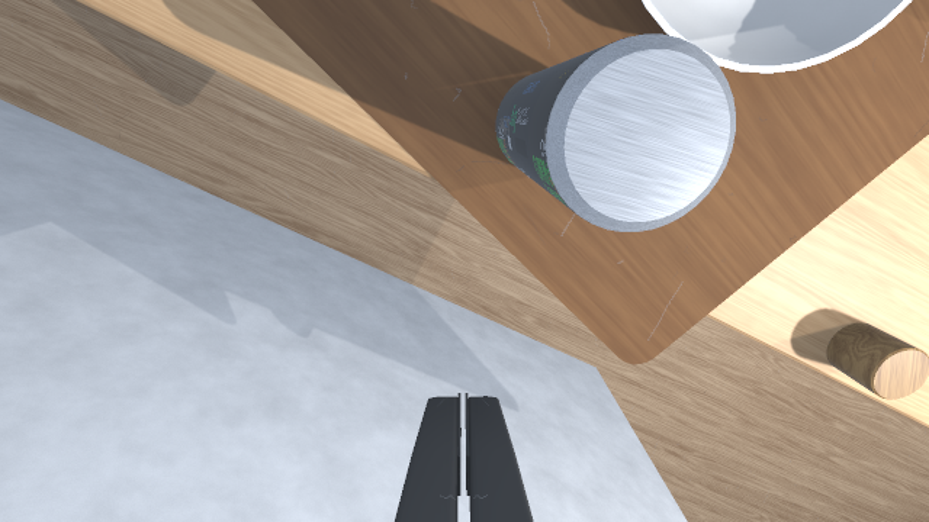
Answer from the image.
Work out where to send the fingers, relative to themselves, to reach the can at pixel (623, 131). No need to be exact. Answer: Right by 4 cm, up by 6 cm, forward by 4 cm
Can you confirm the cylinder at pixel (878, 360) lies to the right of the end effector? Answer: Yes
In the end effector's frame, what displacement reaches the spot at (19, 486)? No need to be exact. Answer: Left by 31 cm, down by 19 cm, forward by 16 cm
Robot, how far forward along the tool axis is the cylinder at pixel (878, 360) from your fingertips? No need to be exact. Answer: 14 cm
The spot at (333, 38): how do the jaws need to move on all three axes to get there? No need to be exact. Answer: Left by 7 cm, up by 10 cm, forward by 17 cm
